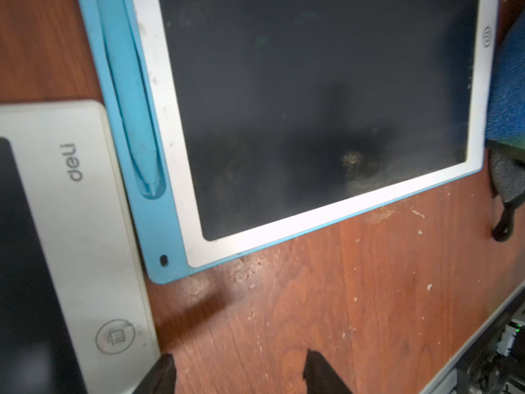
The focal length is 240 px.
Q: Operator check: the white-framed tablet @ <30, 337> left or right of TCP?
A: Left, I think.
Q: Self-check: in my camera frame, up or down to aim at the white-framed tablet @ <30, 337>?
A: Up, toward the white-framed tablet @ <30, 337>.
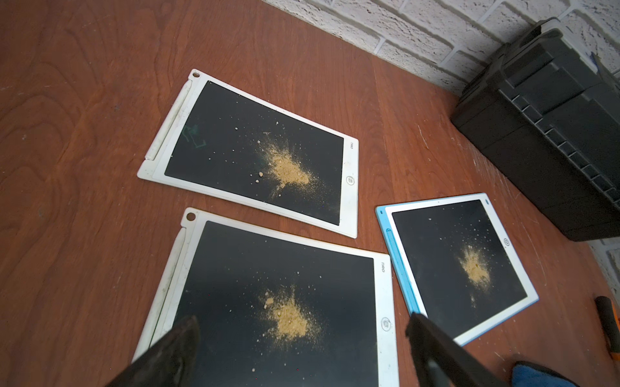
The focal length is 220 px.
Q: Operator check: the white-framed tablet @ <233, 149> left or right of TCP?
A: Left, I think.
Q: Self-check: in my camera frame, up or down to aim at the white-framed tablet @ <233, 149>?
A: Up, toward the white-framed tablet @ <233, 149>.
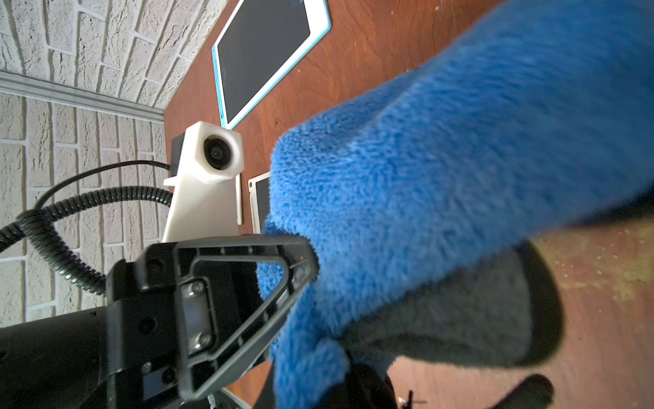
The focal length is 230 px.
Q: Operator check: the blue cloth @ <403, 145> left or right of TCP?
A: Right, I think.
Q: Self-check: in my camera frame, up or down to aim at the blue cloth?
A: Up, toward the blue cloth.
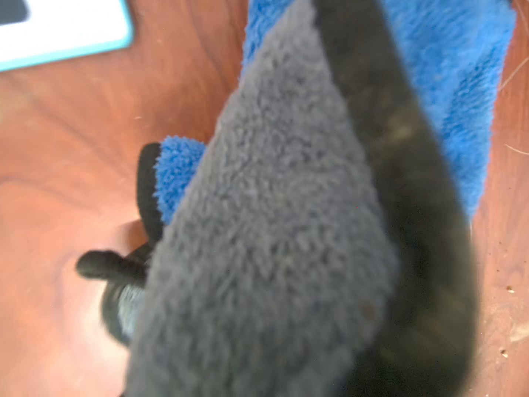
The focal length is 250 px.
Q: Operator check: the white-framed tablet left or right of TCP?
A: Left, I think.
Q: Self-check: in my camera frame, up or down to aim at the white-framed tablet?
A: Up, toward the white-framed tablet.
